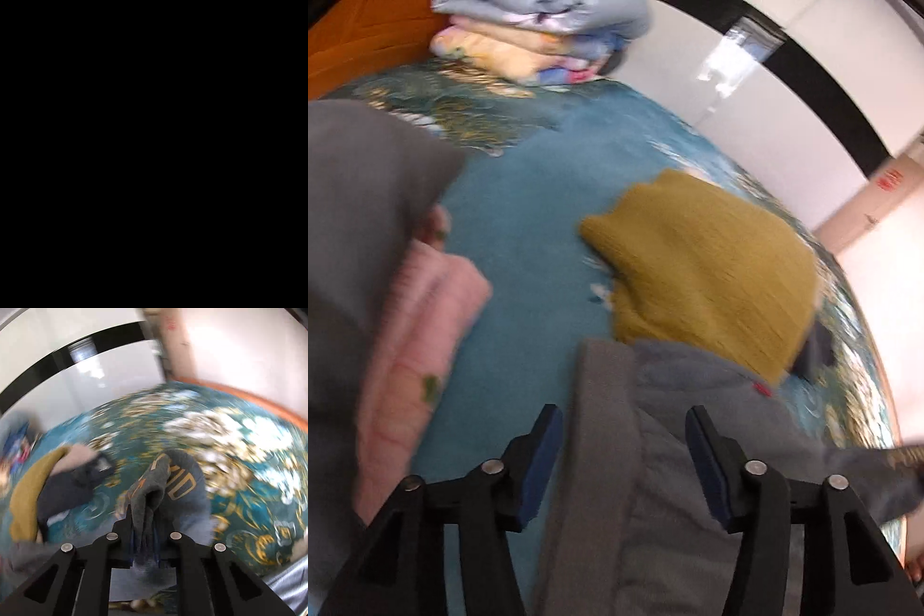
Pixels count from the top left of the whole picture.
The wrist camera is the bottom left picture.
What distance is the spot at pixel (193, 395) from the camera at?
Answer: 29.0 in
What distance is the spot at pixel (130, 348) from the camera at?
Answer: 42.5 in
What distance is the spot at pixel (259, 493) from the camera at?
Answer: 9.1 in
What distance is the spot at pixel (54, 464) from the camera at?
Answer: 13.6 in
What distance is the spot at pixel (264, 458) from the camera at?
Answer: 11.5 in
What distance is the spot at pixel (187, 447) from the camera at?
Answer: 15.5 in
